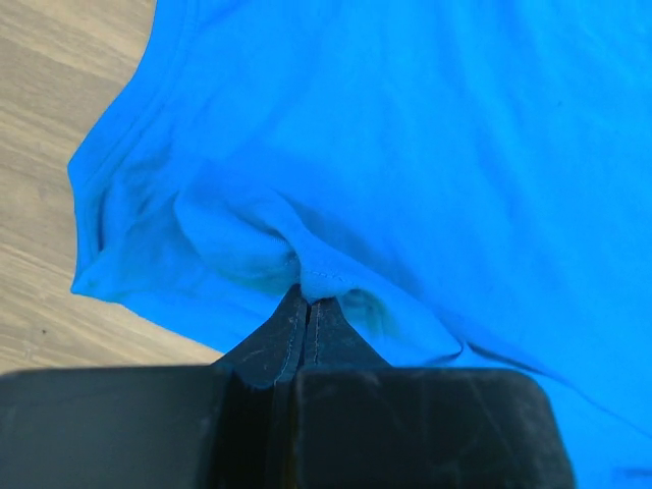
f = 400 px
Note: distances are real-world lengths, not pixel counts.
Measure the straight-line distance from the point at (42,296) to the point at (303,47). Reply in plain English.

It's about 0.214 m.

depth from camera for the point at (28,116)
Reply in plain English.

The camera is 0.226 m from the point at (28,116).

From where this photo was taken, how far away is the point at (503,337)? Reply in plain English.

Roughly 0.244 m.

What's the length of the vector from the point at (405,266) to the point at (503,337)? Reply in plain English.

About 0.076 m, straight-line.

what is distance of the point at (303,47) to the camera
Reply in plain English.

It's roughly 0.218 m from the lens.

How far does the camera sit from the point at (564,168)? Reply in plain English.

Roughly 0.230 m from the viewpoint.

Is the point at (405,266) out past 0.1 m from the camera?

Yes.

